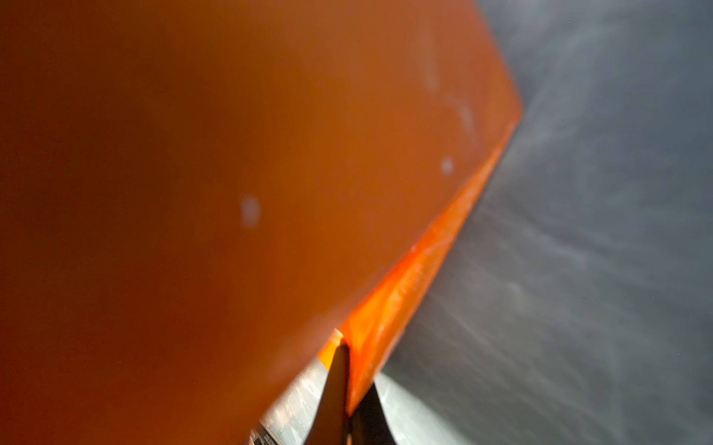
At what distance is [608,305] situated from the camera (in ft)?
0.131

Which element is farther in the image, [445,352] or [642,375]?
[445,352]

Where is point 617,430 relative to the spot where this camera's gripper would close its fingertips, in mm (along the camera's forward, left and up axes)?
(-49, -49, 14)

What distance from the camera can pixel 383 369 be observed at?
9.3cm

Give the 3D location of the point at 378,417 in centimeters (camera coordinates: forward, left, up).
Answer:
(6.1, -0.7, -4.7)

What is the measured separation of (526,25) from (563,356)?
54 mm

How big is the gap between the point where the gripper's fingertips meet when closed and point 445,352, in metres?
0.041

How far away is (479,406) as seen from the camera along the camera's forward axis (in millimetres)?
66

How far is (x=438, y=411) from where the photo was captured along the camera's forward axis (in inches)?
3.09

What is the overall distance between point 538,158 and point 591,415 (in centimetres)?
4.7

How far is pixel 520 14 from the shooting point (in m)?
0.036

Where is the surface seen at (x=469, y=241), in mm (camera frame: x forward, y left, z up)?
(53, -26, -5)

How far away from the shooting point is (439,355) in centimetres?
7.0

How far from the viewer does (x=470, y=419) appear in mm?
70

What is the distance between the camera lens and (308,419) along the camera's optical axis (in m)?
0.190

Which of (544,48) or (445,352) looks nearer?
(544,48)

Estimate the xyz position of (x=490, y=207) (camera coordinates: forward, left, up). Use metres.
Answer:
(0.048, -0.027, 0.001)

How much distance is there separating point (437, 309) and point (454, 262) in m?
0.015

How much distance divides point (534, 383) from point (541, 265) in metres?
0.027

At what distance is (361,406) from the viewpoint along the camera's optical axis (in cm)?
6.5

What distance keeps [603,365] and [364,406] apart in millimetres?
50
